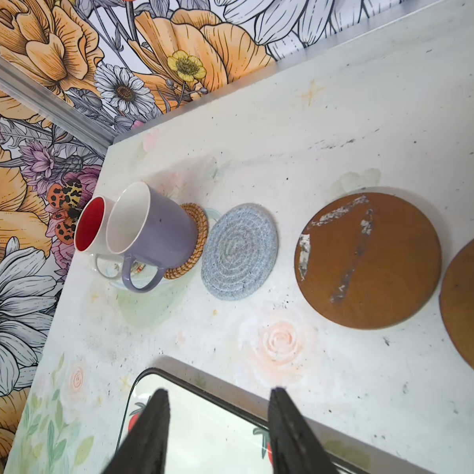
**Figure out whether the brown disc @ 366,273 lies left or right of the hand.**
Right, no doubt.

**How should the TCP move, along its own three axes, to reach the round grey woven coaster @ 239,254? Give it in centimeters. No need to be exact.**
Move the gripper 3cm to the right, 5cm down and 21cm forward.

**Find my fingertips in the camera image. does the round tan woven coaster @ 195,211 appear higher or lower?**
The round tan woven coaster @ 195,211 is higher in the camera image.

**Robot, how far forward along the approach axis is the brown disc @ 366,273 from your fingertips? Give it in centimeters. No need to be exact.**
Around 12cm to go.

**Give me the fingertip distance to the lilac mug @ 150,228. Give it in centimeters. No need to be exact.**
Approximately 23cm.

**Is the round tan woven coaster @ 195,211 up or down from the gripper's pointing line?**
In the gripper's frame, pointing straight at the round tan woven coaster @ 195,211 requires the gripper to move down.

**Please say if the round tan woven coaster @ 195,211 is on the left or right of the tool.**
Left for the round tan woven coaster @ 195,211.

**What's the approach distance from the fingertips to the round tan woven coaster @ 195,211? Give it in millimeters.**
Around 302mm to go.

